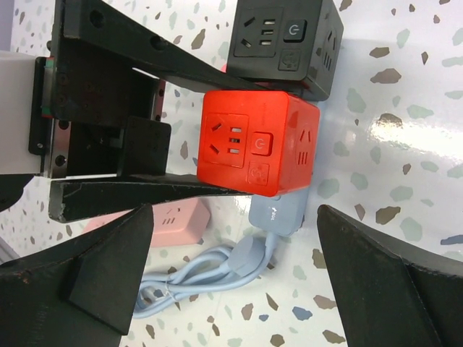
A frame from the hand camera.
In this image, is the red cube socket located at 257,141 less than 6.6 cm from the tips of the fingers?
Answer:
Yes.
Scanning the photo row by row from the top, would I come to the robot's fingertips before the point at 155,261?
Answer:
Yes.
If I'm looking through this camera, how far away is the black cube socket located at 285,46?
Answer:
I'd estimate 17.3 cm.
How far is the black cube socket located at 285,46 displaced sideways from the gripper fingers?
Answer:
Roughly 3.1 cm to the right.
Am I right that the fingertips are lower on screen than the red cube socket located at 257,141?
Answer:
Yes.
